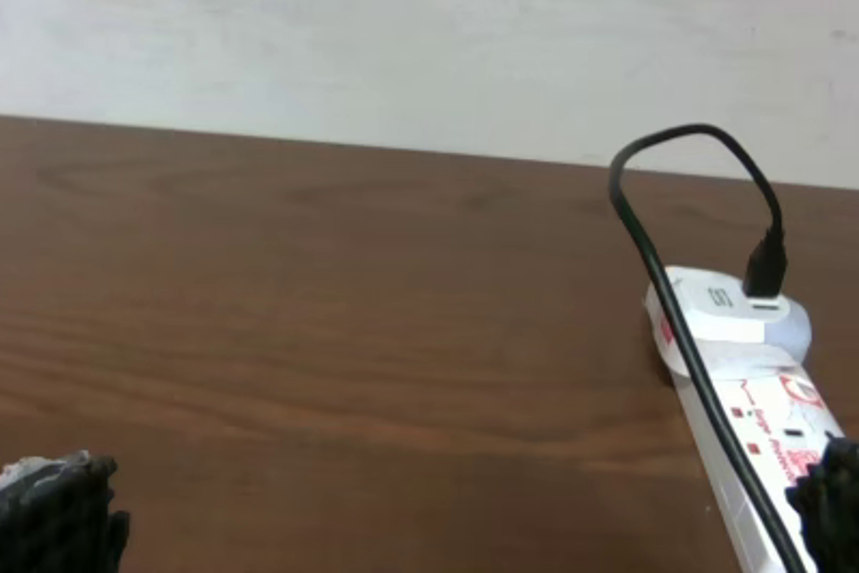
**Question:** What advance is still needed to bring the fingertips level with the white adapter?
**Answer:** The white adapter is 24.0 centimeters ahead.

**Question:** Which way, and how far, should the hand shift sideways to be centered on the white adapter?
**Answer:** 15.9 centimeters to the right, roughly.

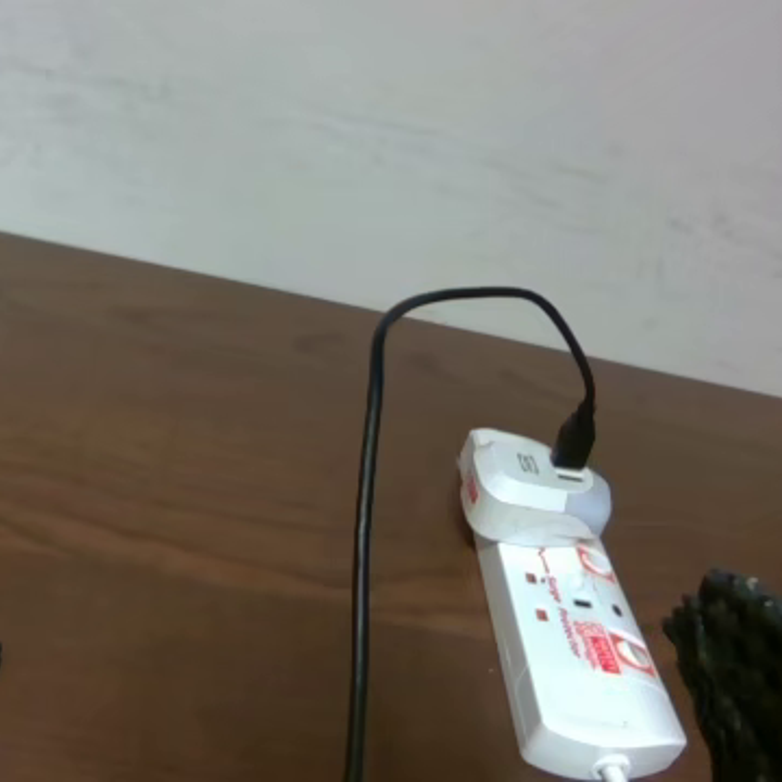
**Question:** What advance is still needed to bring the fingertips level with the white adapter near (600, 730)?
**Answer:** The white adapter is 11.6 centimeters ahead.

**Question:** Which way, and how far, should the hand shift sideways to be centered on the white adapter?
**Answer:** 10.7 centimeters to the right, roughly.

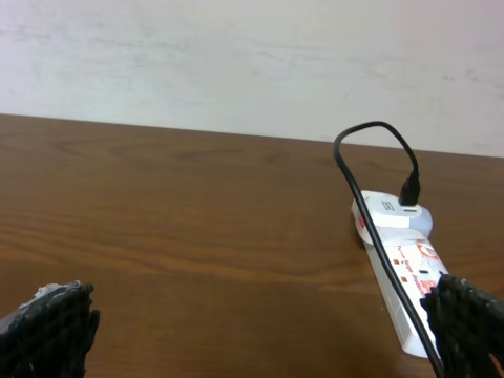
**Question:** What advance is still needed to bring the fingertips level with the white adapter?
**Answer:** The white adapter is 24.0 centimeters ahead.

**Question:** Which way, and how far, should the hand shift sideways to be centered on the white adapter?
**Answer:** 15.9 centimeters to the right, roughly.

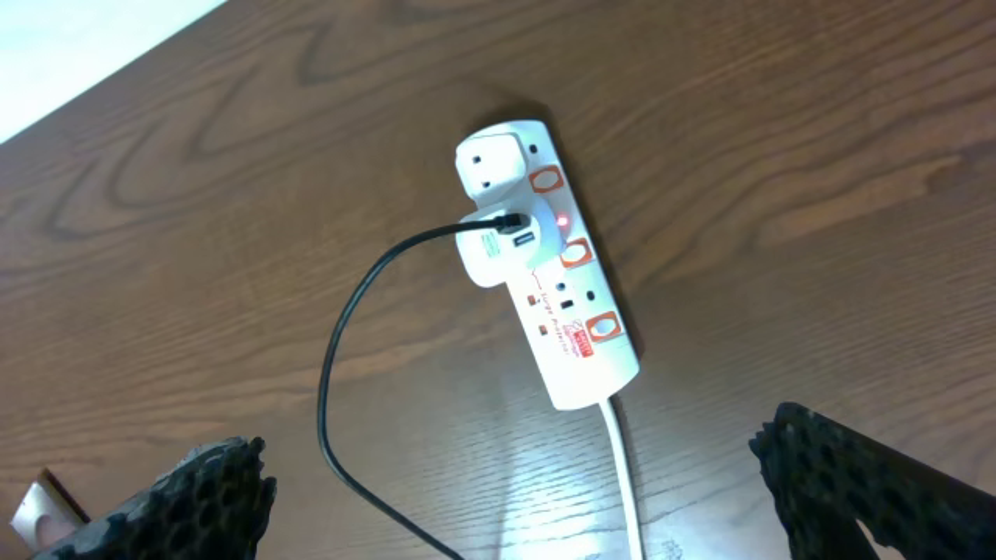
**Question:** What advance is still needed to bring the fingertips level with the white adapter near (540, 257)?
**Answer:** The white adapter near (540, 257) is 23.3 centimeters ahead.

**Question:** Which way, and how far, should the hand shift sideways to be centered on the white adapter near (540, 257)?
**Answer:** 2.9 centimeters to the right, roughly.

